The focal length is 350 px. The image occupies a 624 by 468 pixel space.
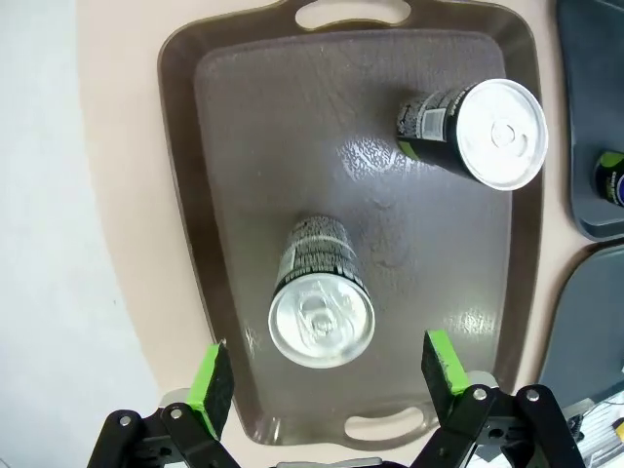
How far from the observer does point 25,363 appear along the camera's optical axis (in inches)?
12.86

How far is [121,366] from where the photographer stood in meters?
0.324

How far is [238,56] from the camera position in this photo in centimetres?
22.5

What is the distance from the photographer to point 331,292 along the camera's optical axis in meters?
0.164

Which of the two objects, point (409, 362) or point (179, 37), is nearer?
point (179, 37)

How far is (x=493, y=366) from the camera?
33.6 cm

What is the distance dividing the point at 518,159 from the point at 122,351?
374mm

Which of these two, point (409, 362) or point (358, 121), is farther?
point (409, 362)

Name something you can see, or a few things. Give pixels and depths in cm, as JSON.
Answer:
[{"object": "slim dark soda can", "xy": [322, 312], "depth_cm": 16.7}, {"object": "large brown rectangular plastic tray", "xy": [254, 146], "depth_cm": 24.9}]

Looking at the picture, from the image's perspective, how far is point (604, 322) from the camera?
0.333 meters

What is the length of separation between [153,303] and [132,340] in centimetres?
5.7

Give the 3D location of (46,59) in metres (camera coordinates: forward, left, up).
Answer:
(0.207, 0.239, 0.169)

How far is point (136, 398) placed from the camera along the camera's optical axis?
0.342 meters

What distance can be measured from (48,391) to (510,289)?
22.25 inches

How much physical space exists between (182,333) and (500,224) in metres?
0.305

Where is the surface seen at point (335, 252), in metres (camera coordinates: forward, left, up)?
(0.195, -0.009, 0.000)

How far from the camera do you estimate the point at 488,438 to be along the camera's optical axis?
3.30 inches

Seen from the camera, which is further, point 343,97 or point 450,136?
point 343,97
